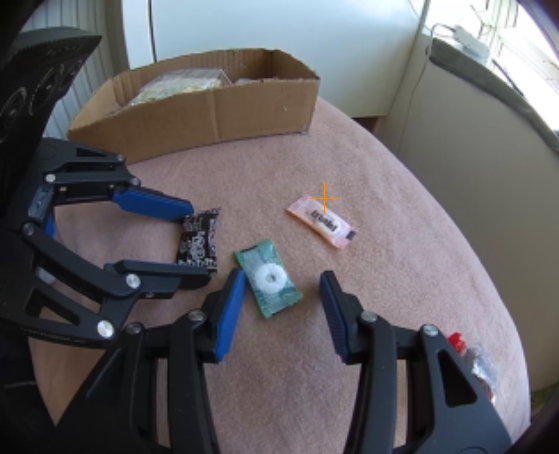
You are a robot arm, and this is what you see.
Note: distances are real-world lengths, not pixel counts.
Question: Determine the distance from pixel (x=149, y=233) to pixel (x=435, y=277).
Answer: 21.7 centimetres

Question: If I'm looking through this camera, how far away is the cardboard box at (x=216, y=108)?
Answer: 15.8 centimetres

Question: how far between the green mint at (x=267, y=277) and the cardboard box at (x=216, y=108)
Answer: 14.0 centimetres

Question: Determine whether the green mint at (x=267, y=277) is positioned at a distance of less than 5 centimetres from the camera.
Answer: no

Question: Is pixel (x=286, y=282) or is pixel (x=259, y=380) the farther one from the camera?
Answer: pixel (x=286, y=282)

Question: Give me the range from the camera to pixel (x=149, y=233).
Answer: 13.2 centimetres

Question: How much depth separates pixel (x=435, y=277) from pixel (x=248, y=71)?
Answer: 13.9 centimetres

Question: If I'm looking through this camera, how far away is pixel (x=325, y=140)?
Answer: 21.5 centimetres

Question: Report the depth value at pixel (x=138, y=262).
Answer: 8.6 centimetres

